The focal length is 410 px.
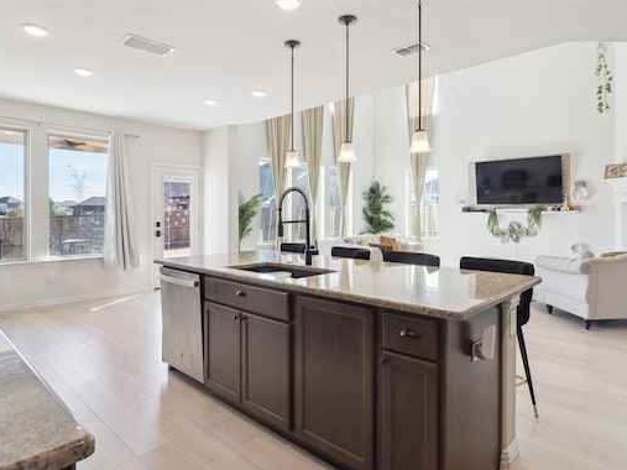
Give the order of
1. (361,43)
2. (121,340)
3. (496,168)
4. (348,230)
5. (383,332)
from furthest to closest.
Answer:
1. (348,230)
2. (496,168)
3. (121,340)
4. (361,43)
5. (383,332)

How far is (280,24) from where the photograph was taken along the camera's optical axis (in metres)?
2.99

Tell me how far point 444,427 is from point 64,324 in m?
4.36

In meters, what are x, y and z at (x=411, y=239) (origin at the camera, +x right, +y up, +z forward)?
(2.19, -0.10, 9.01)

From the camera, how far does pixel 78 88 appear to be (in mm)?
4520

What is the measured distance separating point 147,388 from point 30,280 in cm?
343

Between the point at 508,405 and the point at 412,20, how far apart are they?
256 centimetres

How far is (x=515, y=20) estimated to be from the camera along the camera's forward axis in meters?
2.84

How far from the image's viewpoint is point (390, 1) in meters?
2.66

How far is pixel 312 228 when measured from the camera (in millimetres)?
8682

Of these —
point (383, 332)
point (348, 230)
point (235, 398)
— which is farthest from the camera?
point (348, 230)

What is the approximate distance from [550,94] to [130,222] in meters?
7.36

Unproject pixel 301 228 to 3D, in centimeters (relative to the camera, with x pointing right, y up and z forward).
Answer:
(-25, 14, 827)

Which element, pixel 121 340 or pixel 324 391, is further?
pixel 121 340

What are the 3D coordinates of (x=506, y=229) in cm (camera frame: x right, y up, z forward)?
(370, 11, 770)

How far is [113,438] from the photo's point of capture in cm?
227

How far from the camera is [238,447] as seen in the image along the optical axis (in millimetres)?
2179

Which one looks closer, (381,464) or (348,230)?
(381,464)

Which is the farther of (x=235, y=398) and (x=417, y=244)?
(x=417, y=244)

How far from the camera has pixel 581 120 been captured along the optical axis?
6.84 m

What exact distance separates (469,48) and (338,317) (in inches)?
107

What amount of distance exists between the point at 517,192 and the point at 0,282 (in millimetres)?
8152

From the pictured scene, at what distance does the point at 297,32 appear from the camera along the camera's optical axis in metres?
3.13
